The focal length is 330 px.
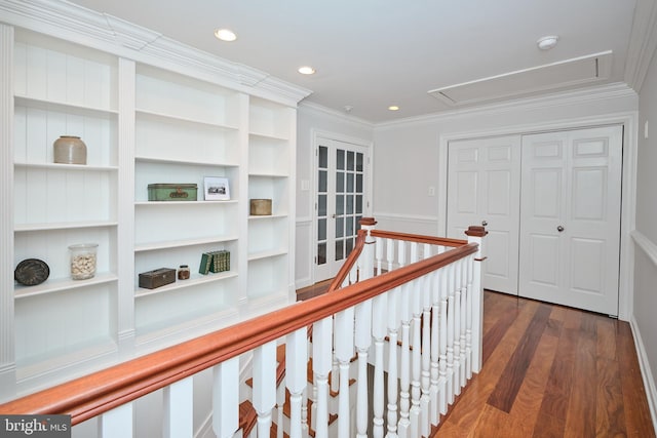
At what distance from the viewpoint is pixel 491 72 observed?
295 centimetres

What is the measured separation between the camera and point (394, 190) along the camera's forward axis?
4930 millimetres

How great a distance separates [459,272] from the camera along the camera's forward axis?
1.94m

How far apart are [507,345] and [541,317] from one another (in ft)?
2.98

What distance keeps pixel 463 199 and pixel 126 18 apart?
12.8 feet

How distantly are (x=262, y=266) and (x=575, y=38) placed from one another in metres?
3.37

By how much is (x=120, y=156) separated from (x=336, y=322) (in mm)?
2138

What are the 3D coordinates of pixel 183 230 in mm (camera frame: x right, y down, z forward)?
(-1336, 104, 2994)

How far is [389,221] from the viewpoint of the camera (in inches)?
197

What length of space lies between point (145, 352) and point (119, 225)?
3.34 ft

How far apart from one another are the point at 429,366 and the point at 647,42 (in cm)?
254

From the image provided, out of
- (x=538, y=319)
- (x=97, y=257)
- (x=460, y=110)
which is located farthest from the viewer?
(x=460, y=110)

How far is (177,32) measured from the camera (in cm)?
234

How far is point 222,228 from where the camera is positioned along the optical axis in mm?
3266

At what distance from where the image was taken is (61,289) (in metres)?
2.12

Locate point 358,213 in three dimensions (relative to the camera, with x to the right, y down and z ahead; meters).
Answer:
(0.46, -0.08, 4.99)

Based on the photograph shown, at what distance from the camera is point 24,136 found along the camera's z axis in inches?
84.4

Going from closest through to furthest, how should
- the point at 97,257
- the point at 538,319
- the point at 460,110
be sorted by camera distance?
the point at 97,257
the point at 538,319
the point at 460,110

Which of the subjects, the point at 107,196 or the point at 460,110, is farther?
the point at 460,110

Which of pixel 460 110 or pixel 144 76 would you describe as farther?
pixel 460 110

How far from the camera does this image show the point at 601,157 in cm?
331

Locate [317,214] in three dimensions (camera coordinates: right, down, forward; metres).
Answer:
(-0.14, -0.05, 4.30)

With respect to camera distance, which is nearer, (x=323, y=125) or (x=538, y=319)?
(x=538, y=319)
